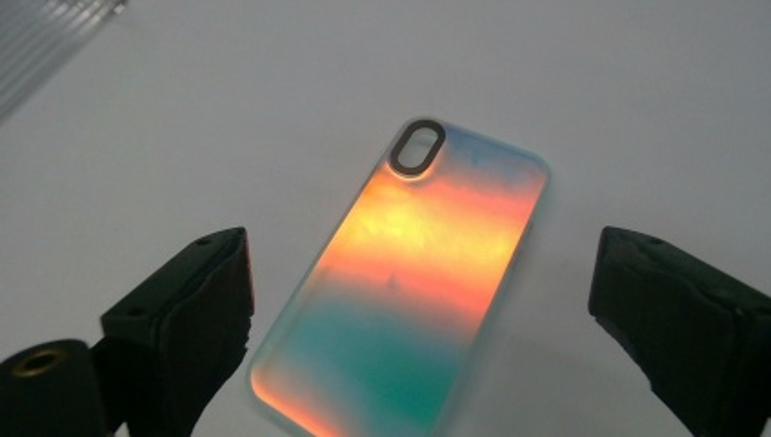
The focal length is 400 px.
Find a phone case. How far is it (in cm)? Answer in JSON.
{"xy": [362, 354], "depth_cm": 15.9}
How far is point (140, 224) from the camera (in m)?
0.194
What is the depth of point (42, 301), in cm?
18.2
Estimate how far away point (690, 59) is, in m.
0.203
